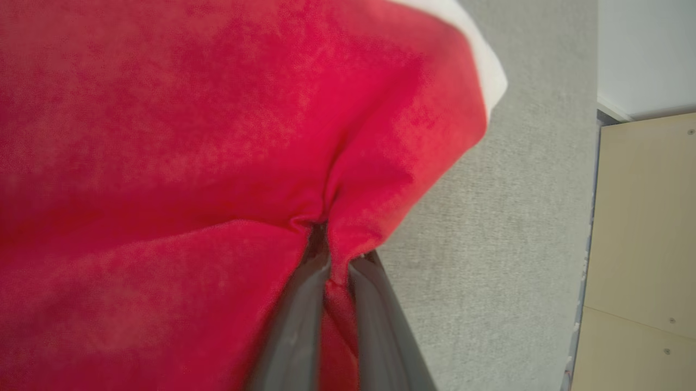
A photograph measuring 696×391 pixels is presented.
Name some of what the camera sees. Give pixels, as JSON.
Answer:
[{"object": "beige panel", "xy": [641, 244]}, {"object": "red garment", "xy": [217, 136]}]

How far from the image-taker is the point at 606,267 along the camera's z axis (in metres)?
0.620

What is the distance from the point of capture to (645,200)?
588 mm
